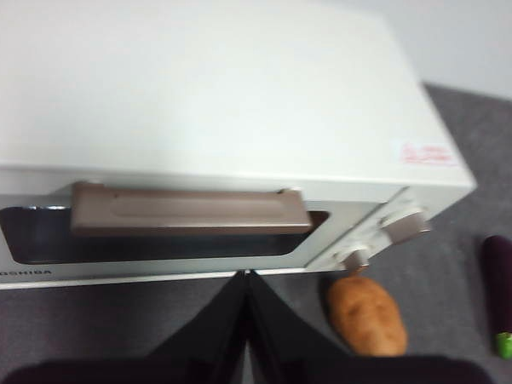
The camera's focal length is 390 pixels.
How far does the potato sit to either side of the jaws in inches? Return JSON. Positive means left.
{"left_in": -4.6}
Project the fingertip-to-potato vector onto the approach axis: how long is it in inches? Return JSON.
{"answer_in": 8.4}
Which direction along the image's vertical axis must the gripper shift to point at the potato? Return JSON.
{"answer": "down"}
